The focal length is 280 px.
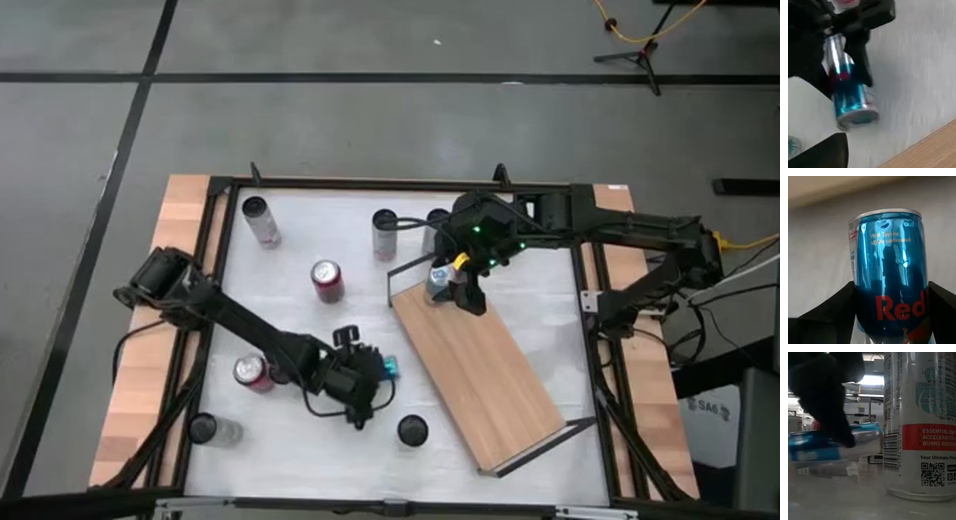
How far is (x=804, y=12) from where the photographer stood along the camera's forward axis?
0.820 feet

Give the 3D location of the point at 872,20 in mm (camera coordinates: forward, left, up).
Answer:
(278, -1, 61)

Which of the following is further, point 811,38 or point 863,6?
point 863,6

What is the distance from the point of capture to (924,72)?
1.283 ft

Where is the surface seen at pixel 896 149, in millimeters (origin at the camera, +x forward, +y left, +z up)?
(366, -33, -86)

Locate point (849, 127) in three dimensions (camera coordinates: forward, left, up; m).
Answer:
(0.378, 0.028, -0.059)

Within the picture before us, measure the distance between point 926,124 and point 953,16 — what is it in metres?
0.166

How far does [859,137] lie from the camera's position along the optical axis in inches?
15.27

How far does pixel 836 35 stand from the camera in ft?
0.992

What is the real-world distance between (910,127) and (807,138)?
0.496ft

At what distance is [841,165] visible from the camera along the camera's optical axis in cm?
9.3

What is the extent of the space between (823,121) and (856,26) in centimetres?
17.6

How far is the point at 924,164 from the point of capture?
29.8 cm

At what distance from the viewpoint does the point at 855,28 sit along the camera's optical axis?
29.2 cm

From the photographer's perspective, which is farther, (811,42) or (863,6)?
(863,6)

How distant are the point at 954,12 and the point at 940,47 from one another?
59mm

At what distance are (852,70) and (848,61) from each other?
0.038 ft

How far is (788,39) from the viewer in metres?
0.239

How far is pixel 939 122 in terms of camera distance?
359 millimetres

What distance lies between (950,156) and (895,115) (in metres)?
0.110
